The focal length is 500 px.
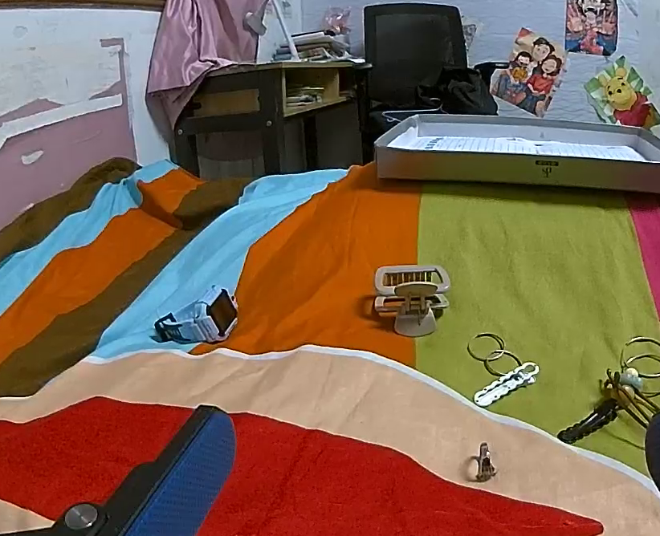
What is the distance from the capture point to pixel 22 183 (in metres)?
0.901

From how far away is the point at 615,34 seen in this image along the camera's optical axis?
6.087 ft

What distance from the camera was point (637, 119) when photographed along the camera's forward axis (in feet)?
6.454

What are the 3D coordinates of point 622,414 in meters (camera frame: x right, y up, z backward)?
(0.205, -0.108, -0.297)

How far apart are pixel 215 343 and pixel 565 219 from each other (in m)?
0.355

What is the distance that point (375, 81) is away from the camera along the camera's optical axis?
6.435ft

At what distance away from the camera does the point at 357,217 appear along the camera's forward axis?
50.0cm

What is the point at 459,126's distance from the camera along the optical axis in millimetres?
707

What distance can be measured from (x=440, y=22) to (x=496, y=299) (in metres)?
1.999

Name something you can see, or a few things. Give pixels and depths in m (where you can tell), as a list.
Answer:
- light-blue watch [201,319]: 0.432 m
- grey tray [534,169]: 0.465 m
- desk [265,105]: 1.294 m
- small ring [486,464]
- white clip [501,387]: 0.336 m

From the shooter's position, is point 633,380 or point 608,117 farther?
point 608,117

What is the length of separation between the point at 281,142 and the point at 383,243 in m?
0.947

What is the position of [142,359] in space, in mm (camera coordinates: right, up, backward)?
(-163, -76, -398)

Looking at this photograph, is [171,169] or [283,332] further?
[171,169]

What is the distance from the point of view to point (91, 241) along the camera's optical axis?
861 mm

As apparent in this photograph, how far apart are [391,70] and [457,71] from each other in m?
0.317

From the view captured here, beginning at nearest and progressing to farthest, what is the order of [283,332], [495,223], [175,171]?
1. [283,332]
2. [495,223]
3. [175,171]

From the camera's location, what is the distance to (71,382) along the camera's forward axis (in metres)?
0.390
